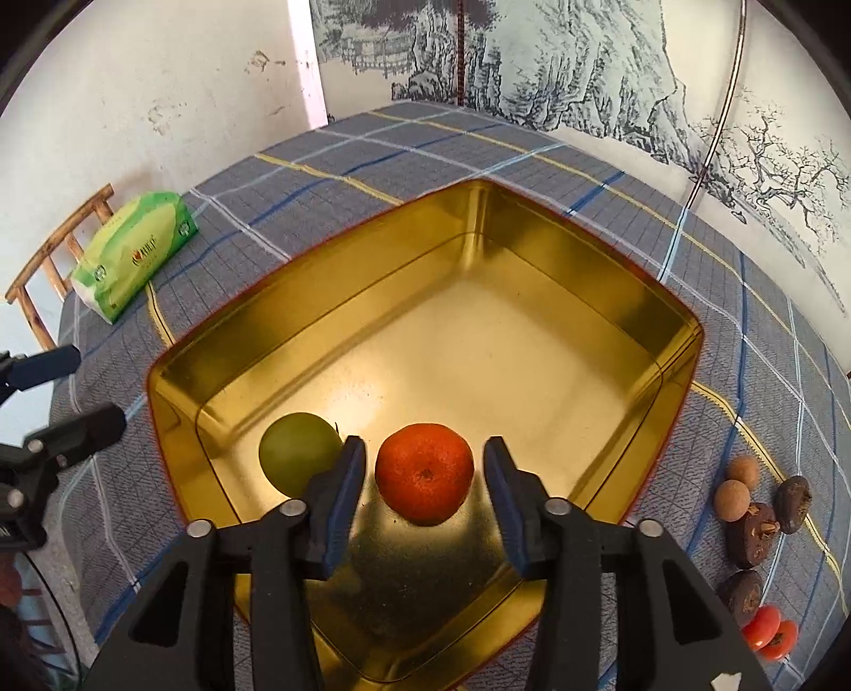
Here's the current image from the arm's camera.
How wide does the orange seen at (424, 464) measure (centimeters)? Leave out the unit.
3.8

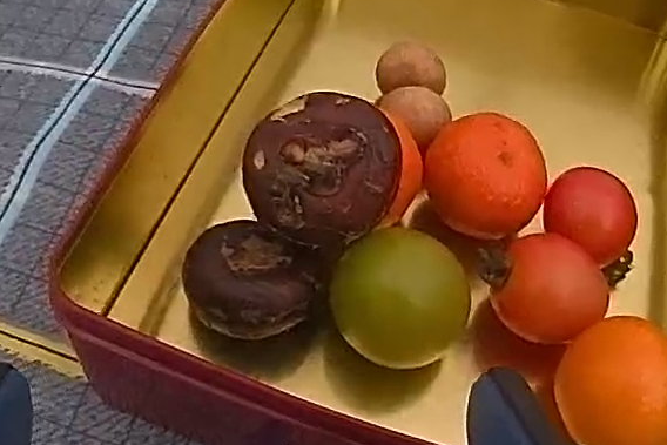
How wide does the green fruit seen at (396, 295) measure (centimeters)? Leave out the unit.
3.8

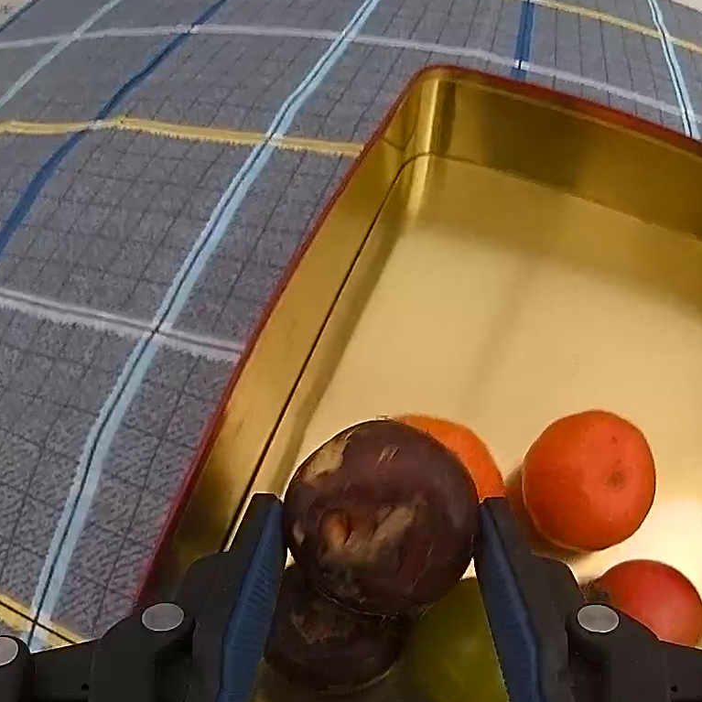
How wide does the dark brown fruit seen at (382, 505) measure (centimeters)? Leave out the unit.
4.0

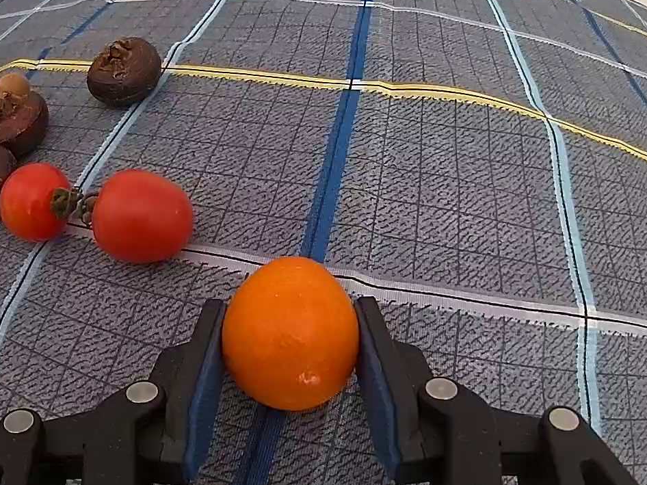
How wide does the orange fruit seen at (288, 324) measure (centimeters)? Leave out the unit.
3.4

